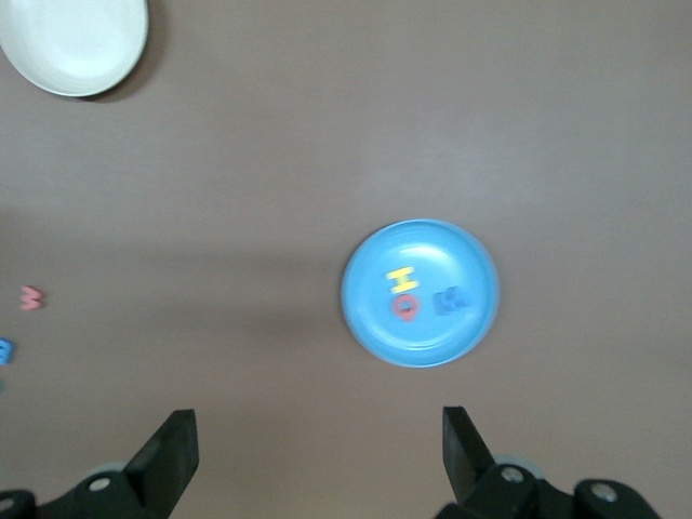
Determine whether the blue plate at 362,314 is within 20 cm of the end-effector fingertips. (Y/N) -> N.
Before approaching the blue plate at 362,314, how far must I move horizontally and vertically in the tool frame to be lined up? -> Right by 3.4 cm and down by 5.8 cm.
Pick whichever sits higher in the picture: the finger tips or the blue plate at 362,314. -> The blue plate at 362,314.
